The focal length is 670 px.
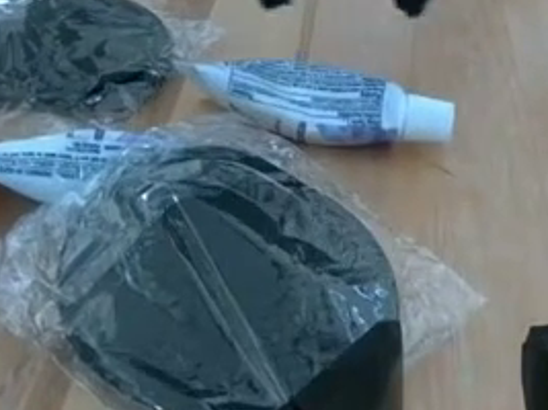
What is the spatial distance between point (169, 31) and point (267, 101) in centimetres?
7.6

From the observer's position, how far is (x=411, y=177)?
9.37 inches

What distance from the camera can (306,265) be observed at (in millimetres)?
168

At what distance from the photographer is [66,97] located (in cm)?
26.0

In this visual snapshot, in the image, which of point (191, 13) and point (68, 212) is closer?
point (68, 212)

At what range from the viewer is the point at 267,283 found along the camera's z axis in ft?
0.54

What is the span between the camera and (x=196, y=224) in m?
0.18

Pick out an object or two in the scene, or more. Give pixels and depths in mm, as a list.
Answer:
- wrapped disc [218, 279]: 165 mm

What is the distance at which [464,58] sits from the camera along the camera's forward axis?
0.29m

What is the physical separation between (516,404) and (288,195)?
3.31 inches

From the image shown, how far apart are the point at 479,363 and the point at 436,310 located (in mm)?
19

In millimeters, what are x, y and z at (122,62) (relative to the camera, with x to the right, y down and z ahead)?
(-56, -54, 272)

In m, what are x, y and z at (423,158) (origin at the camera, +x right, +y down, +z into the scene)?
(0.056, -0.017, 0.244)

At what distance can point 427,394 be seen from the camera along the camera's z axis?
17.6 cm

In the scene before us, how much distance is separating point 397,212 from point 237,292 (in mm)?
82

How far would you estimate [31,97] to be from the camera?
0.26 meters

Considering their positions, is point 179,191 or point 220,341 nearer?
point 220,341

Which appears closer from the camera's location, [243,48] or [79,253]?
[79,253]
